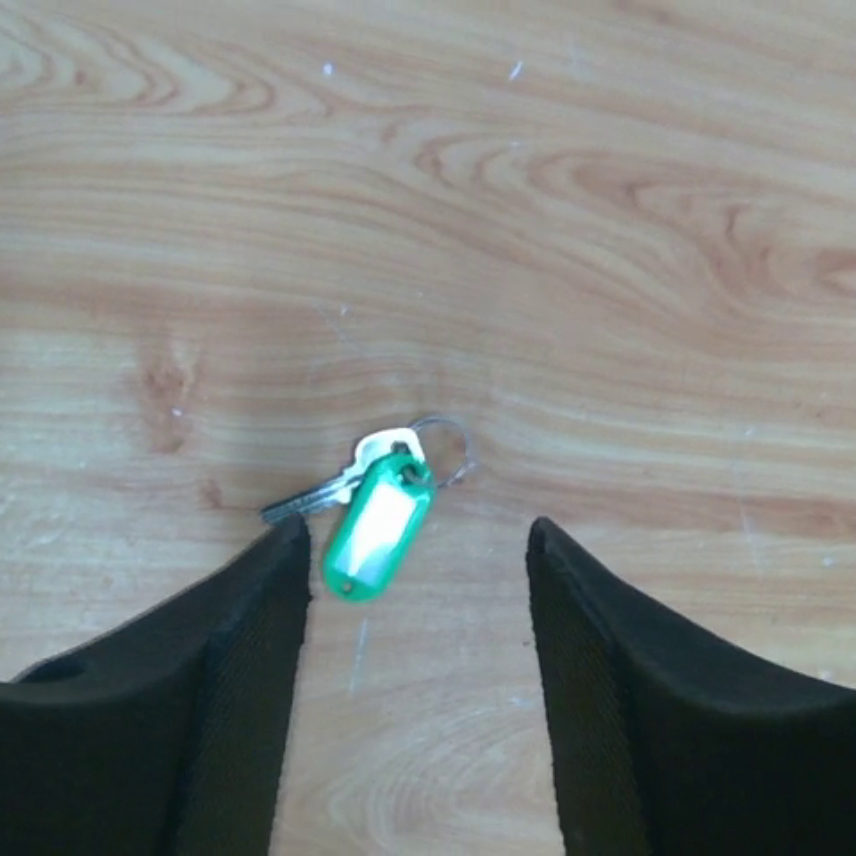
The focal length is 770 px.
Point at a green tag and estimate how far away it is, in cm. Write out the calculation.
Pixel: (395, 491)
Opposite edges: (340, 594), (415, 458)
Apparent size = √((415 − 340)² + (594 − 458)²) = 155 px
True size ≈ 4.7 cm
Distance = focal length × true size ÷ apparent size = 770 × 4.7 ÷ 155 = 23.3 cm
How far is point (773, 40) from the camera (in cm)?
28.8
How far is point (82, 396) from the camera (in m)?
0.222
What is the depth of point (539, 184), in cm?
26.1
